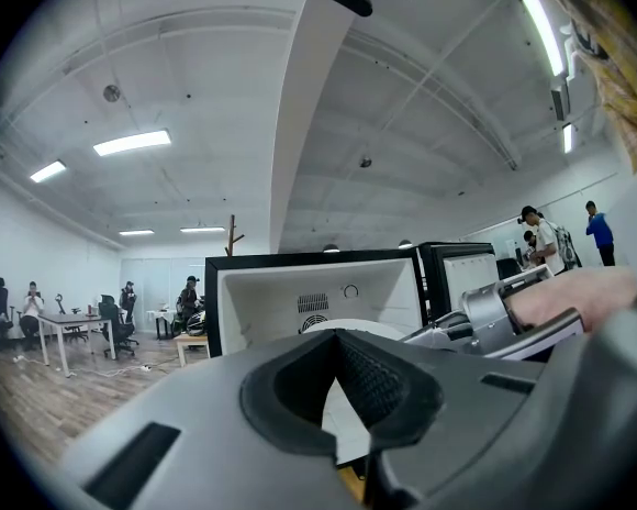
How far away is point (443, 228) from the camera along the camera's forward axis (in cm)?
491.4

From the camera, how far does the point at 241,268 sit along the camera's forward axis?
0.249 m

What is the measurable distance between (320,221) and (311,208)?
2.315 ft

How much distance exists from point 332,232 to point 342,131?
339.1 cm

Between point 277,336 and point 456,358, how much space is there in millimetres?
430

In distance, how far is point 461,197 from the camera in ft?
12.306

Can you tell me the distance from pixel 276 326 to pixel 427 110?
10.662 feet

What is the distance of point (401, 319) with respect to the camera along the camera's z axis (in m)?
0.343

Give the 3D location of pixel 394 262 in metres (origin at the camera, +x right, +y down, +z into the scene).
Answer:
(0.156, 0.015, 0.317)

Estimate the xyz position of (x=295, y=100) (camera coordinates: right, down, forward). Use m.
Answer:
(-0.137, -0.838, 0.700)

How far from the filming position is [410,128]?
209.3 cm

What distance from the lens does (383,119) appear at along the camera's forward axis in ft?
6.530

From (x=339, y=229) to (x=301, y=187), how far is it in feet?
7.094

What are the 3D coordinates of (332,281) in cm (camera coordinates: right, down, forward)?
(3.8, 7.6, 46.4)

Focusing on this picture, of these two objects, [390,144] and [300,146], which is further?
[390,144]

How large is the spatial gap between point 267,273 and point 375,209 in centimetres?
484.2

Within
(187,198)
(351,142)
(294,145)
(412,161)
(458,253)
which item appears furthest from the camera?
(187,198)

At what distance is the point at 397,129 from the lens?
2.153 metres

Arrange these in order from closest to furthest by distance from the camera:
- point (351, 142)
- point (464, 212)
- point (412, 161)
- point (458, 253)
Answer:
point (458, 253), point (351, 142), point (412, 161), point (464, 212)

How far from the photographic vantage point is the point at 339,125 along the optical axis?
214.1 centimetres

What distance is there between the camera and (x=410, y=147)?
252.0 cm

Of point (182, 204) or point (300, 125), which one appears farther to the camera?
point (182, 204)

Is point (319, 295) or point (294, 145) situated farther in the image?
point (294, 145)
